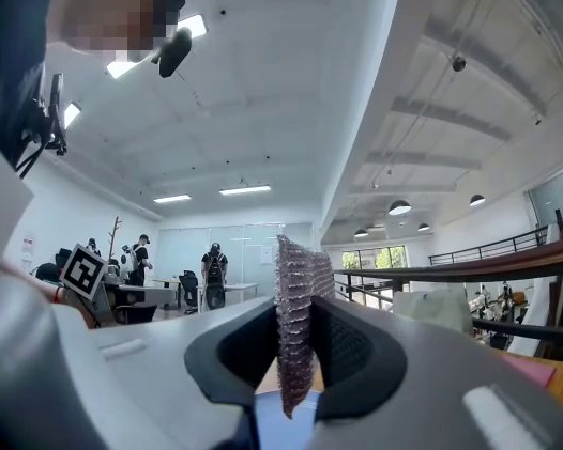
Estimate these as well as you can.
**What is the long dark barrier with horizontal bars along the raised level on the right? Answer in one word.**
Railing

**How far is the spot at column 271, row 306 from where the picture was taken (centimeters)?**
Depth: 8.7 centimetres.

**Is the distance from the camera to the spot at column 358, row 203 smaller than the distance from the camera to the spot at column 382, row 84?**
Nope

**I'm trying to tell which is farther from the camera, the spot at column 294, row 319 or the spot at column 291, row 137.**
Farther: the spot at column 291, row 137

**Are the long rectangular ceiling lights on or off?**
Switched on

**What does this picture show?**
A wide-angle view from a gripper holding a piece of translucent, bumpy material between its black jaws, in a white-walled room with people and desks in the background.

